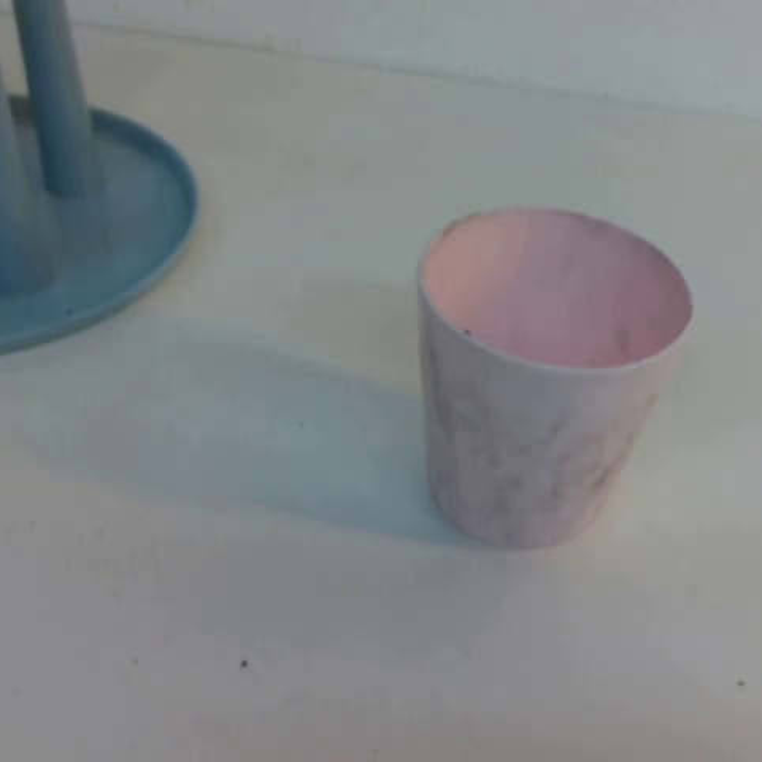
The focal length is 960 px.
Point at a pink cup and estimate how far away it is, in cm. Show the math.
Position in the image: (558, 313)
Endpoints: (555, 211), (555, 543)
Apparent span = 543 - 211 = 332 px
Real span ≈ 10.3 cm
Depth = focal length × real span / apparent span = 960 × 10.3 / 332 = 29.8 cm
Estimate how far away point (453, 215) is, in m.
0.46
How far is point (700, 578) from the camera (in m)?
0.30
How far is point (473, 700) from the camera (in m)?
0.26
